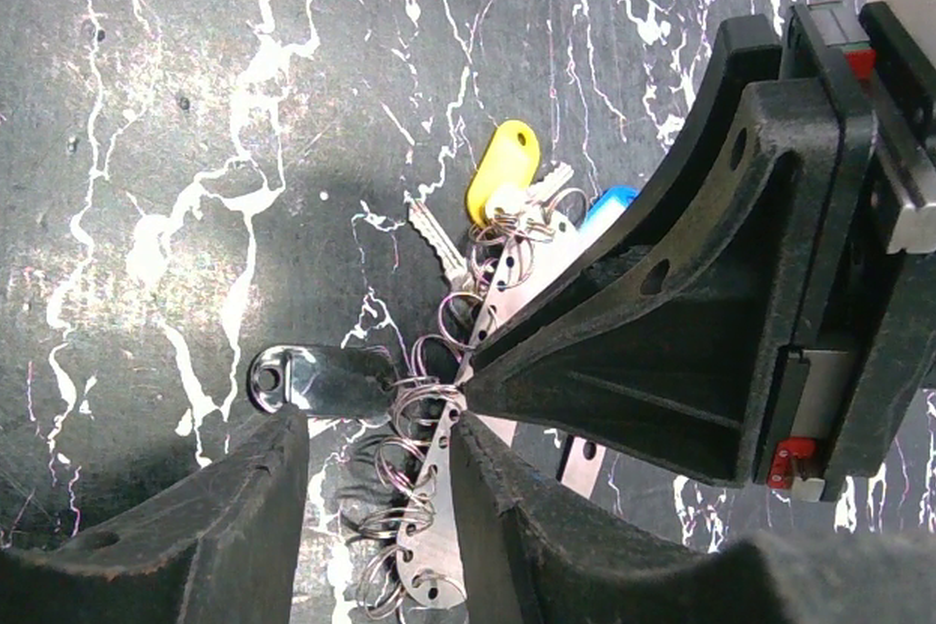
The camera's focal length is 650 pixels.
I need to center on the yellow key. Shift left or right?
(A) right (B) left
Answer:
A
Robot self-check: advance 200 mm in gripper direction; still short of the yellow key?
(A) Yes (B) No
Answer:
B
